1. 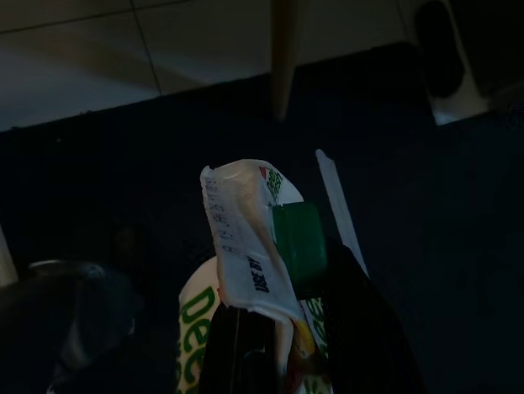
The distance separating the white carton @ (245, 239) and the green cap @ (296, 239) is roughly 1.3 cm.
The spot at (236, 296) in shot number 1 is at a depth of 6.3 cm.
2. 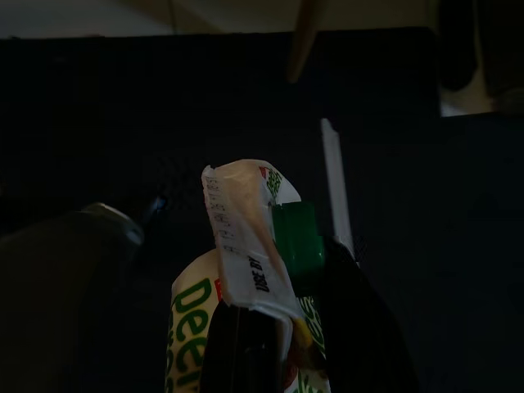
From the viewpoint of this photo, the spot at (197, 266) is 12.9 cm away.
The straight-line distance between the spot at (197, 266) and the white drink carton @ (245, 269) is 6.7 cm.
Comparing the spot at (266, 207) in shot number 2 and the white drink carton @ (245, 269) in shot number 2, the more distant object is the spot at (266, 207) in shot number 2.
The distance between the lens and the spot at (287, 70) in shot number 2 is 65.3 cm.
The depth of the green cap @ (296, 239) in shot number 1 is 8.2 cm.
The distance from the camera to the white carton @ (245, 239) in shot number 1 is 7.8 cm.
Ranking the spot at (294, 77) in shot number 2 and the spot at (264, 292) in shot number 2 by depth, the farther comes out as the spot at (294, 77) in shot number 2.
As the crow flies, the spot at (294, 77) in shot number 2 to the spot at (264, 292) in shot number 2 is 65.2 cm.
